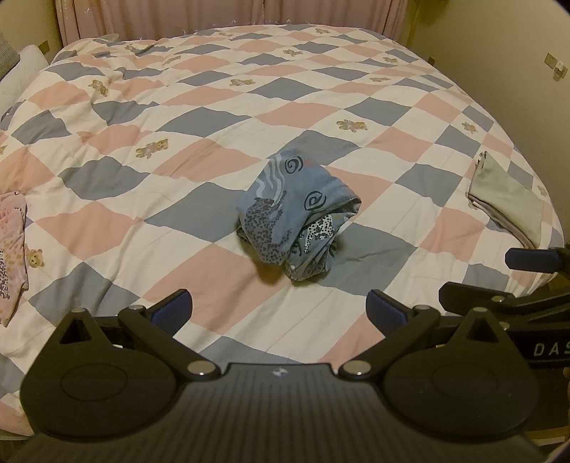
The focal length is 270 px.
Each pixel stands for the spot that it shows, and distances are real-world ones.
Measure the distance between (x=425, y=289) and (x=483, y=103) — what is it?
6.177ft

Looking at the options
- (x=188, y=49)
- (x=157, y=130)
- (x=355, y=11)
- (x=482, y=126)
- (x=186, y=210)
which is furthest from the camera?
(x=355, y=11)

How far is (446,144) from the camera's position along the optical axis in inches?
23.73

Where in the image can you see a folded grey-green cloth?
[505,199]

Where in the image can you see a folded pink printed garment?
(11, 249)

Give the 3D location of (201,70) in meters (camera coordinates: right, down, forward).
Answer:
(-0.262, -0.528, 0.754)

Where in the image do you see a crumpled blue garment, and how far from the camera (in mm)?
(295,217), 342 mm

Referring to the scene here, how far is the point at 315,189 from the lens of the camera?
1.137ft

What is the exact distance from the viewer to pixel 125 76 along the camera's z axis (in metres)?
0.70

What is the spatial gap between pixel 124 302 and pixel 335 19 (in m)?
2.41

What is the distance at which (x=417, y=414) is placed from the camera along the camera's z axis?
3.8cm

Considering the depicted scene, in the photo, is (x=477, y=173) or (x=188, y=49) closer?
(x=477, y=173)

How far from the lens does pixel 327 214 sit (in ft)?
1.13

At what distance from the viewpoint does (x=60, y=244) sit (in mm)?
317

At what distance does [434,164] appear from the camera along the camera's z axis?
1.817 feet

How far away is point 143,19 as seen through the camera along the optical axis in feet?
4.12

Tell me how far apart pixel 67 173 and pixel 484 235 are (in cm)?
90.7

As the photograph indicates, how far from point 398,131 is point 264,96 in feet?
1.24

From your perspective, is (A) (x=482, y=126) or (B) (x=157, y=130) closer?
(B) (x=157, y=130)

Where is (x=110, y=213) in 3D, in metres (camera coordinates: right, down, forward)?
(-0.301, -0.020, 0.400)
